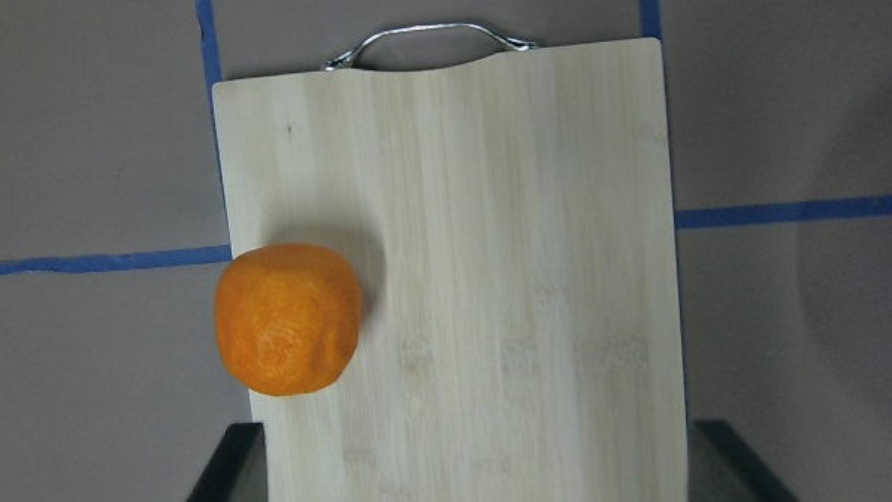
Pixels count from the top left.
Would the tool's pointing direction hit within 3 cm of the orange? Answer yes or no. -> No.
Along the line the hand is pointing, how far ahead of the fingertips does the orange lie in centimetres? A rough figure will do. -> Roughly 16 cm ahead of the tips.
